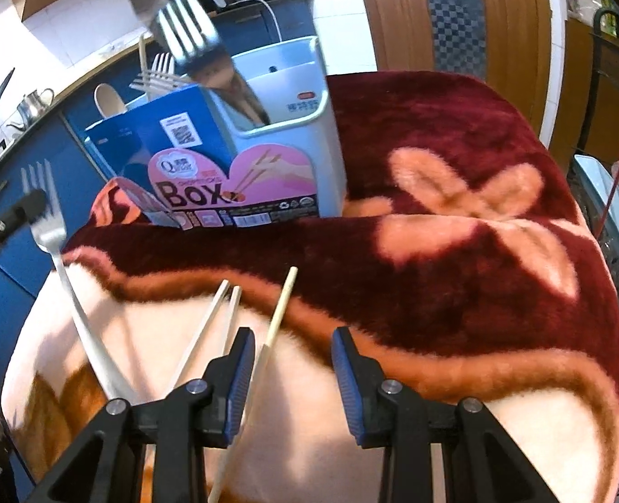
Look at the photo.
Input: how far apart the spot at (114, 123) and the spot at (387, 212)
Report lengths in centimeters. Answer in JSON.
Output: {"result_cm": 20.4}
Input: Report the depth value at the spot at (160, 50). Report lengths in centimeters. Answer in JSON.
Output: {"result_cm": 55.7}
Input: I'd like to know the distance between the spot at (185, 211) and the spot at (160, 50). Report lengths in centimeters. Answer in JSON.
Output: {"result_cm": 74.2}
Input: The spot at (114, 123) and the spot at (387, 212): which of them is farther from the lens? Answer in JSON.
Output: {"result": "spot at (387, 212)"}
Input: camera to the spot at (161, 248) distance pls
Report lengths in centimeters. Answer in JSON.
Output: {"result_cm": 20.7}
Input: Find the distance between the spot at (185, 211) and the camera. Report lengths in centimeters. Answer in JSON.
Output: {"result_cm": 19.4}
Input: How far is the spot at (314, 167) from where the picture was taken? Report lengths in centimeters. Answer in JSON.
Output: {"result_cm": 16.2}
